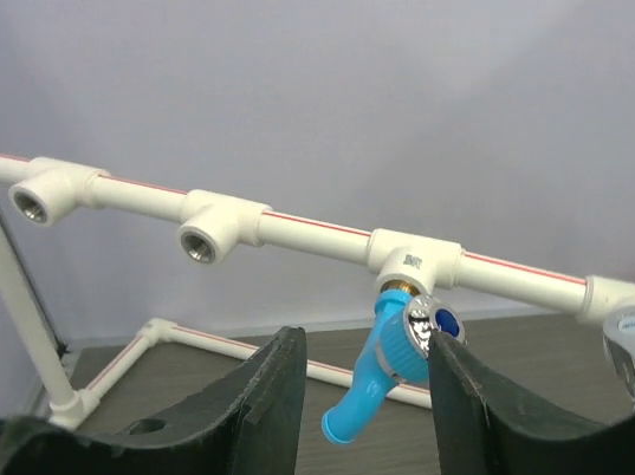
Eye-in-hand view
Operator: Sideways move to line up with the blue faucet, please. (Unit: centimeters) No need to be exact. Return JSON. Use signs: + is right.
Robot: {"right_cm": 1}
